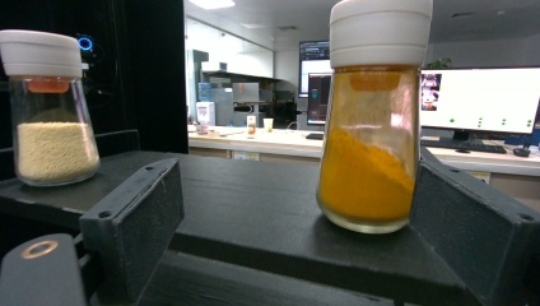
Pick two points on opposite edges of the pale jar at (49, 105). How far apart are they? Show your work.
True size ≈ 12.3 cm
Edges: (40, 32), (60, 185)
Apparent size = sqrt((60 - 40)^2 + (185 - 32)^2) = 154 px
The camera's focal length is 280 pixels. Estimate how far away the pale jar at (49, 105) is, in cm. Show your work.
Distance from the camera = focal length * true size / apparent size = 280 * 12.3 / 154 = 22.4 cm
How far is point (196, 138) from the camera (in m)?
1.749
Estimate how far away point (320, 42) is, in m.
4.131
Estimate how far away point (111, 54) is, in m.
1.261
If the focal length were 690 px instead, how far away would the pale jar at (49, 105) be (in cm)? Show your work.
Distance from the camera = focal length * true size / apparent size = 690 * 12.3 / 154 = 55.1 cm
